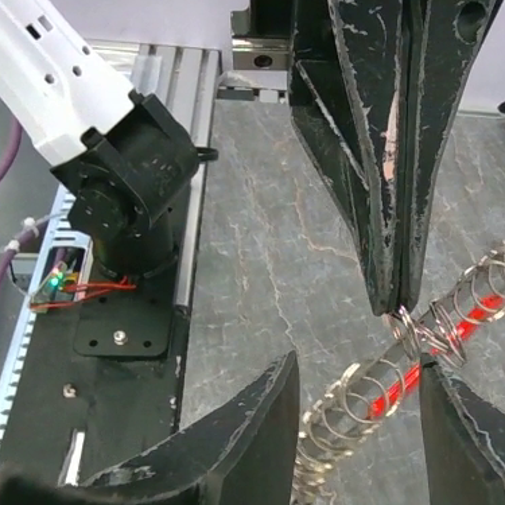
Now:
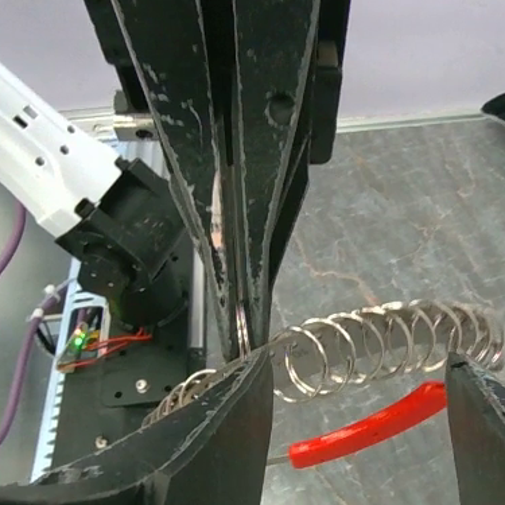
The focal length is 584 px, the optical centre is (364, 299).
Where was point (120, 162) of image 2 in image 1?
[134, 94]
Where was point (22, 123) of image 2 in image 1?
[35, 33]
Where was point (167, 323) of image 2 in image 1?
[154, 276]
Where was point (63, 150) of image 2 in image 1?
[76, 71]
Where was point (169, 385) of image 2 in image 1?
[149, 342]
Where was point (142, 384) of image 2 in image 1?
[120, 335]
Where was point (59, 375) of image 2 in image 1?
[30, 314]
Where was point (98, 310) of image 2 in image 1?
[80, 251]
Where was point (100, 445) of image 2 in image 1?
[68, 393]
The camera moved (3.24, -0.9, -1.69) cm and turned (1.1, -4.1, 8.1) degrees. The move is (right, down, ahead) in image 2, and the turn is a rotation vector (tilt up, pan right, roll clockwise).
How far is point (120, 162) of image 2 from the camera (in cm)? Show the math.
Same point in image 1: (134, 94)
Lens distortion: small
Without the rotation = (134, 94) rotated by (-1.1, 4.1, -8.1) degrees = (157, 142)
Parallax in x = 157 - 120 = 37 px
Pixels from centre = 157 - 364 = -207 px
Depth = (focal length * move right - pixels from centre * move ahead) / parallax = (584 * 3.24 - (-207) * (-1.69)) / 37 = (1892.16 - 349.83) / 37 = 1542.33 / 37 = 41.7 cm
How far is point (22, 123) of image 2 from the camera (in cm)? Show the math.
Same point in image 1: (35, 33)
Lens distortion: small
Without the rotation = (35, 33) rotated by (-1.1, 4.1, -8.1) degrees = (59, 100)
Parallax in x = 59 - 22 = 37 px
Pixels from centre = 59 - 364 = -305 px
Depth = (focal length * move right - pixels from centre * move ahead) / parallax = (584 * 3.24 - (-305) * (-1.69)) / 37 = (1892.16 - 515.45) / 37 = 1376.71 / 37 = 37.2 cm
